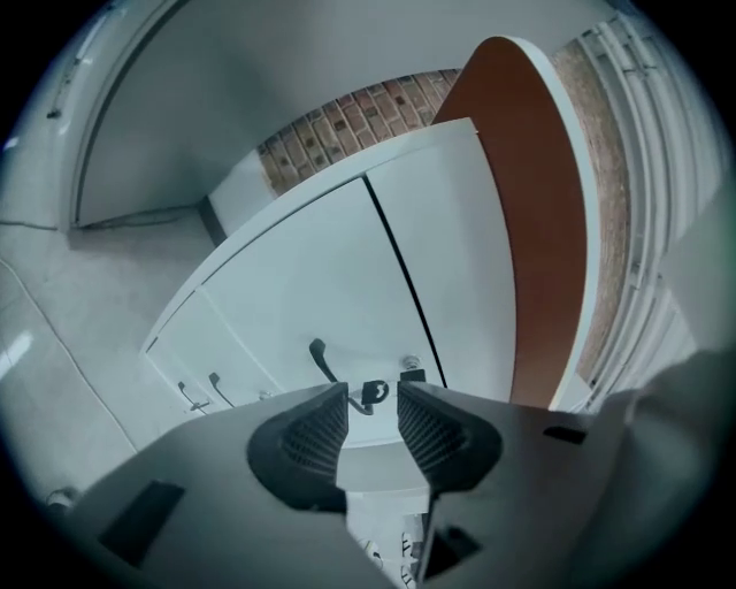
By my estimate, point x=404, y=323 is 130mm from the camera.
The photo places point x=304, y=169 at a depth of 509mm.
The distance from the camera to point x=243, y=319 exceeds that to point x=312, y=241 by 30mm.
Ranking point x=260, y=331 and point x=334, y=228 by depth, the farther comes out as point x=260, y=331.
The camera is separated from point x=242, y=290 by 128mm.
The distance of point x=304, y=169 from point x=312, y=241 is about 604mm.
